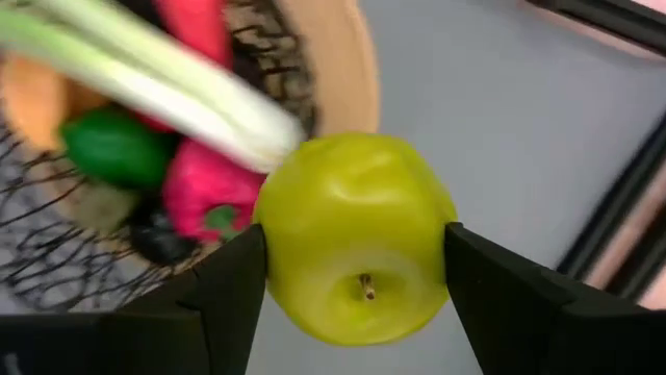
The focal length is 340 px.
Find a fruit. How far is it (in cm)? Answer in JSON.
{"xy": [355, 209], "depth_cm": 9.2}
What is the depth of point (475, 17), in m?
0.279
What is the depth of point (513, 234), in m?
0.321
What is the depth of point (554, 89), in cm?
28.6
